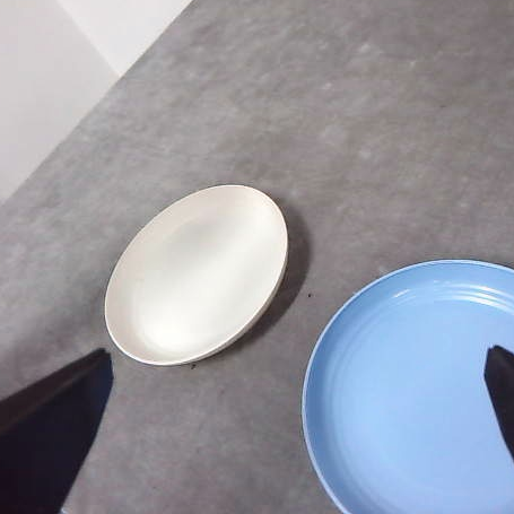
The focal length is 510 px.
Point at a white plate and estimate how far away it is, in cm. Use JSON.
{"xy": [200, 271], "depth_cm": 51.3}
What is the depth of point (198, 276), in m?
0.510
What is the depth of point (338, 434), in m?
0.360
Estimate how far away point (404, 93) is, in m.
0.552
